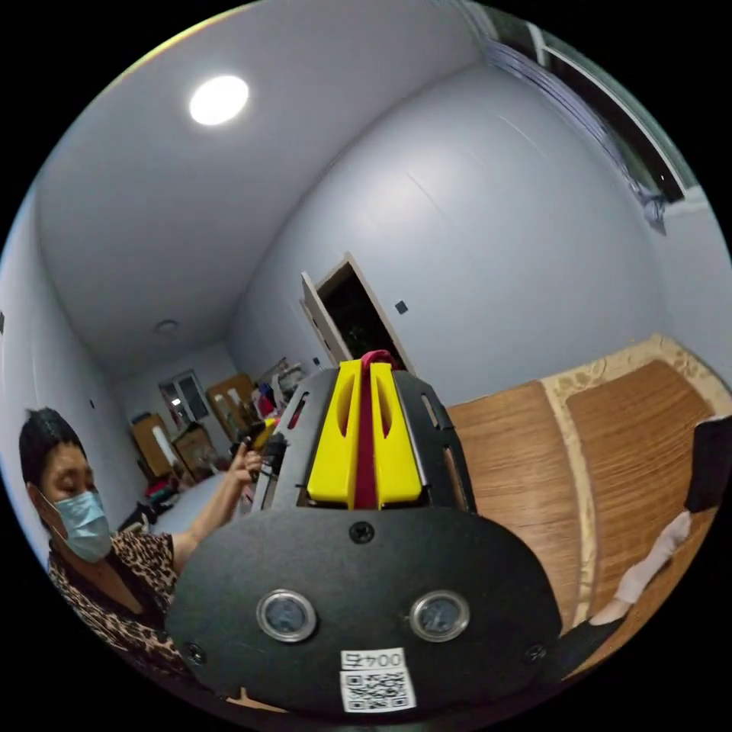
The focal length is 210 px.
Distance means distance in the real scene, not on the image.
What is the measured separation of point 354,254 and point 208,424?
5823 millimetres

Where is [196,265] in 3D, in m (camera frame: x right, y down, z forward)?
(-2.850, -1.802, 2.671)

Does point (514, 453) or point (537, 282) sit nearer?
point (514, 453)

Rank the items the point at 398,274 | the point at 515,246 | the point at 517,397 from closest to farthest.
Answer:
the point at 517,397 → the point at 515,246 → the point at 398,274

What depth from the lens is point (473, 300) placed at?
196.1 cm

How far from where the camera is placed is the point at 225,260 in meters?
3.080

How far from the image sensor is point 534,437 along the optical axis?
0.835m

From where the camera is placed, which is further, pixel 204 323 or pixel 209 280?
pixel 204 323

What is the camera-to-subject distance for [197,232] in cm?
208.2

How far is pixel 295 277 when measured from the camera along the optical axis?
330.9 cm

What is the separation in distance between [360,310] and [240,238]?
2.440 metres

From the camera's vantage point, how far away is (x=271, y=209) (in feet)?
8.477

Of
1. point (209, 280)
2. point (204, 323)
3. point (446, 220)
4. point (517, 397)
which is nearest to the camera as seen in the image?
point (517, 397)

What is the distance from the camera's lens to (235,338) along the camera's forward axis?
17.679 feet

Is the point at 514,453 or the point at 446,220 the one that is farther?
the point at 446,220

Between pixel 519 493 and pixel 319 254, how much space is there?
340.6 centimetres

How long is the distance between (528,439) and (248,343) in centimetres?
573.9

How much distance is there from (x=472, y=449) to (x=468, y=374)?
1.386 metres

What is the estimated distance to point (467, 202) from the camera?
158.6cm

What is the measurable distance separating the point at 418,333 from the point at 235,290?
4317 millimetres

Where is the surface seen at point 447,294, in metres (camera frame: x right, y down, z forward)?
(0.896, -0.827, 2.096)

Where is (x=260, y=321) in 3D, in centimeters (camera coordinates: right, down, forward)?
(-233.0, -113.9, 438.8)

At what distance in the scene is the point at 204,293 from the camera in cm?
353.0
